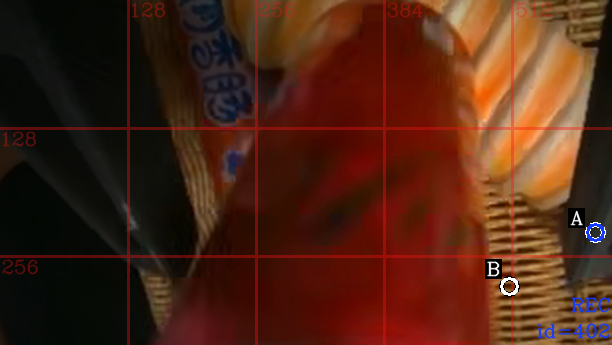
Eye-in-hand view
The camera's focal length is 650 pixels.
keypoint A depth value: 0.097 m
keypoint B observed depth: 0.267 m
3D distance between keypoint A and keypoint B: 0.179 m
